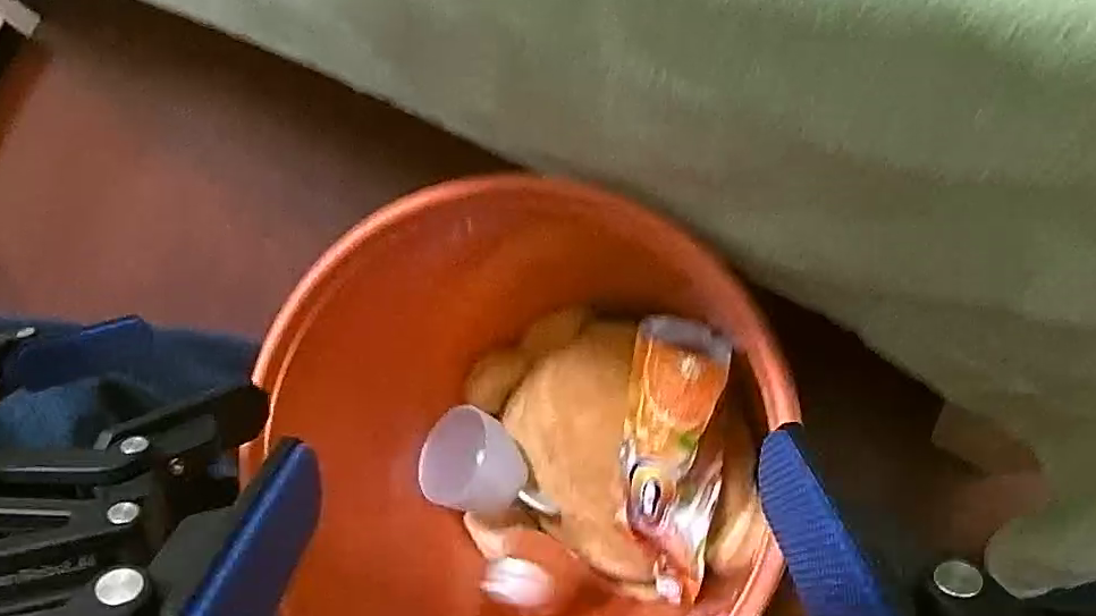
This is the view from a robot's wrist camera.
<question>I need the width of the orange juice pouch at (669, 483). Measure in centimeters.</question>
<answer>approx. 4.8cm</answer>
<question>Give me the range from the camera to the orange juice pouch at (669, 483). Measure in centimeters.</question>
<answer>approx. 31.1cm</answer>
